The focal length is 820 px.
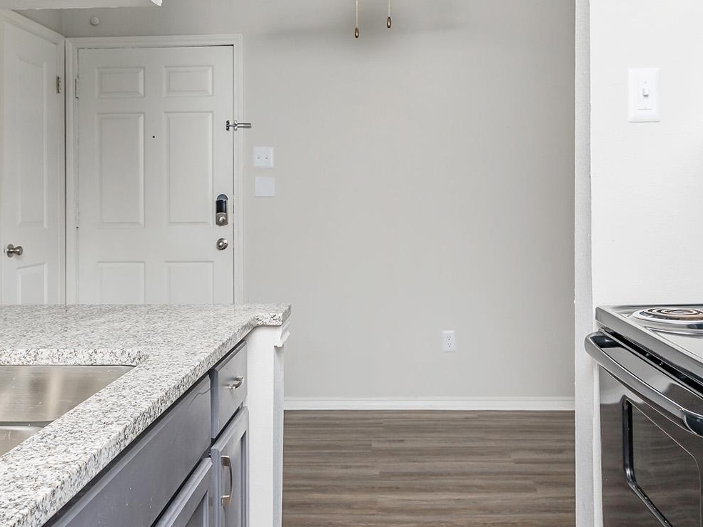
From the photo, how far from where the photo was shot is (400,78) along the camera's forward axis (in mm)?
4413

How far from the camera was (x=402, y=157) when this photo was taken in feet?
14.6

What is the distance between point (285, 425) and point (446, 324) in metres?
1.02

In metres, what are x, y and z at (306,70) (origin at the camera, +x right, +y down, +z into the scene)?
(-0.24, -1.06, 4.47)

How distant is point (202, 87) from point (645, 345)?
3.46m

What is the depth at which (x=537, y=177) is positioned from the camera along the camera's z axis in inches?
173

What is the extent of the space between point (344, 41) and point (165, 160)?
1175 millimetres

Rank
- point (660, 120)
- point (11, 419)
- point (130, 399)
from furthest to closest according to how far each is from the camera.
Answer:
point (660, 120), point (11, 419), point (130, 399)

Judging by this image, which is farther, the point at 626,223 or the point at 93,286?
the point at 93,286

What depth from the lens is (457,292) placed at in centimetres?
449

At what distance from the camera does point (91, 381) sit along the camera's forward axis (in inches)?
60.5

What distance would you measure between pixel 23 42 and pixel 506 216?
2601mm

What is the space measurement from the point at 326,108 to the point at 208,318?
2679 millimetres

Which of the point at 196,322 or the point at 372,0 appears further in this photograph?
the point at 372,0

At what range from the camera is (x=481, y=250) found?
4453 mm

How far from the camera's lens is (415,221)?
4480 millimetres

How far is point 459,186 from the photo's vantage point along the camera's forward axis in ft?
14.6

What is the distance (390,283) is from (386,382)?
545 millimetres

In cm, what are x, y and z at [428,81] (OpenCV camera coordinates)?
(43, -99, 440)

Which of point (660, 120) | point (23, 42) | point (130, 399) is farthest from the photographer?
point (23, 42)

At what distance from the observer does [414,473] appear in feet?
11.4

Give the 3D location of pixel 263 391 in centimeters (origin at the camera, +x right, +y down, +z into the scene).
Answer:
(-21, 30, 202)

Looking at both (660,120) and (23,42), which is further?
(23,42)
